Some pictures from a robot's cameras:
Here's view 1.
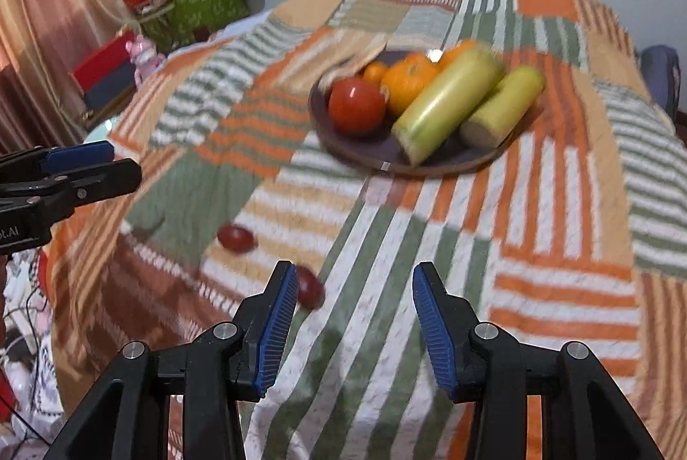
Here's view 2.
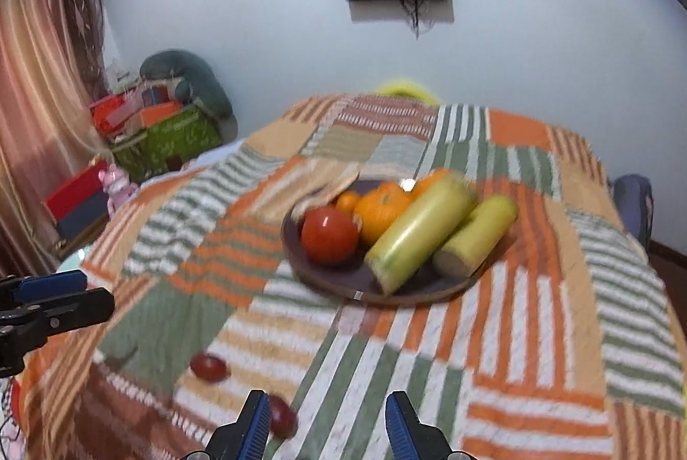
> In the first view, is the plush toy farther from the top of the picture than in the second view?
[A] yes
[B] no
B
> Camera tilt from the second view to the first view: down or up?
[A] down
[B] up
A
